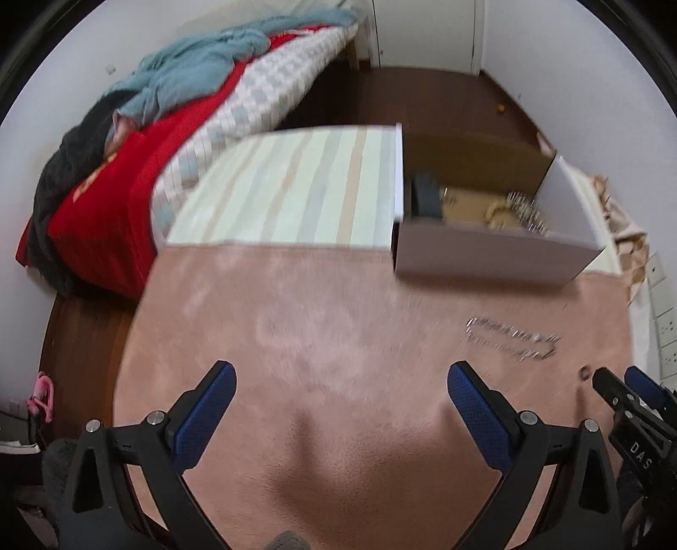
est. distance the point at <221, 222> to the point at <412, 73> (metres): 2.080
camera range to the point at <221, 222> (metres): 0.276
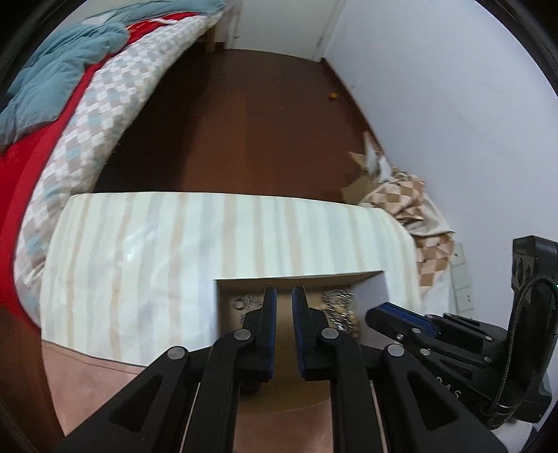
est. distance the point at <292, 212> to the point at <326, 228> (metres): 0.052
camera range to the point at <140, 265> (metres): 0.215
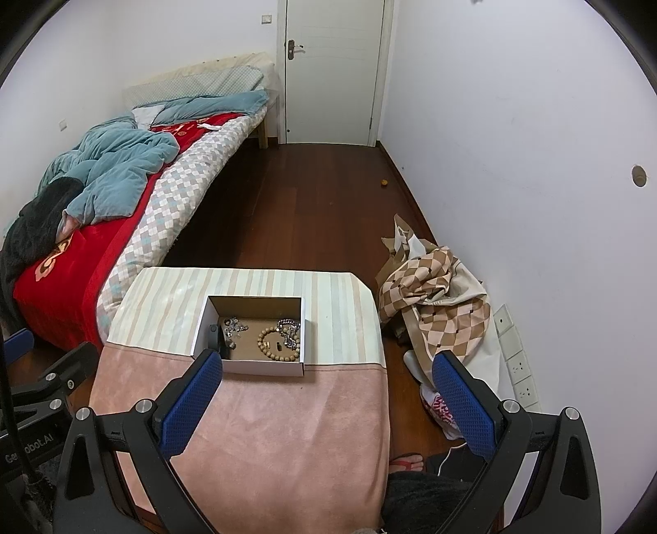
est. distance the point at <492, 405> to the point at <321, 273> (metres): 0.500
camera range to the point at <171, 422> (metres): 0.062
